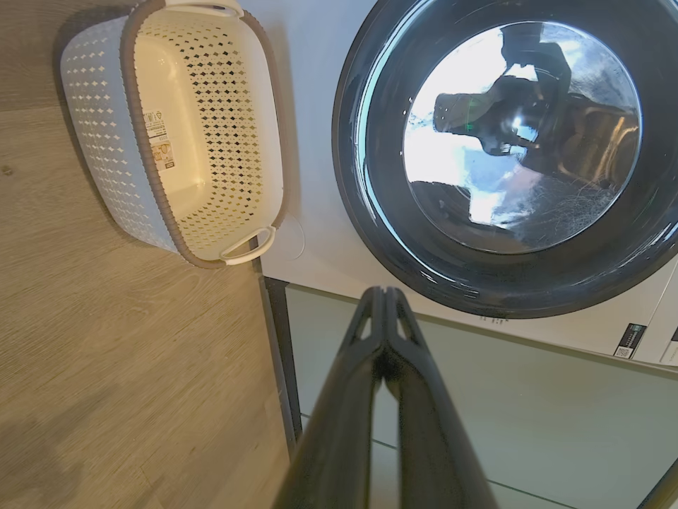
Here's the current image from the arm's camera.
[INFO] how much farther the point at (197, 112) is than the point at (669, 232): 19.8 cm
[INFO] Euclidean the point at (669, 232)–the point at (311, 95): 53.2 cm
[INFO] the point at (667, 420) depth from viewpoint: 50.9 cm
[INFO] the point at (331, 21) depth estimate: 49.0 cm
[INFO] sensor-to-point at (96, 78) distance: 37.5 cm
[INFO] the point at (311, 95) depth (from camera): 55.2 cm
